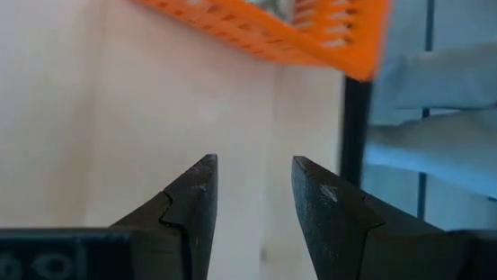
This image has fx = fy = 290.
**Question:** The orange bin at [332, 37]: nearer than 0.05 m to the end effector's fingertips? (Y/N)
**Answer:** N.

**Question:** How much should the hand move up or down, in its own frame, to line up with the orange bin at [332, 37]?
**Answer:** Up 0.045 m.

